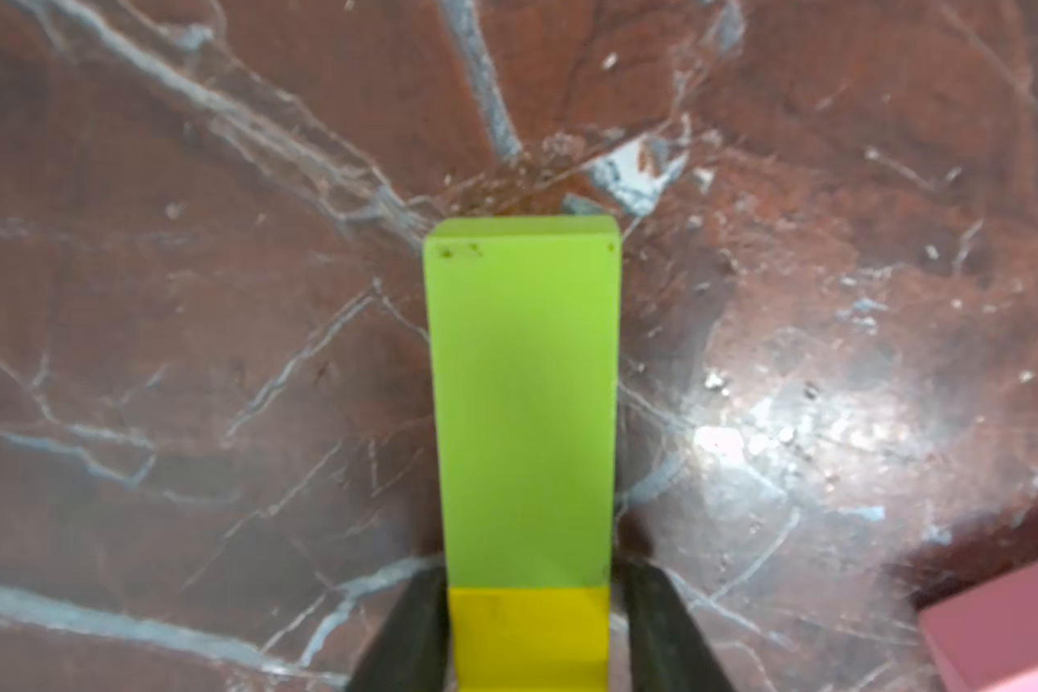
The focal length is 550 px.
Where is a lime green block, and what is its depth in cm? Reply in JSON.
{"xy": [523, 399], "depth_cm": 7.2}
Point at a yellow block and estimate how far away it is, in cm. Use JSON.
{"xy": [529, 672], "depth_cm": 8.5}
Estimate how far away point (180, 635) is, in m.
0.100
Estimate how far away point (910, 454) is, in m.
0.090
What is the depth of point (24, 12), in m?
0.071
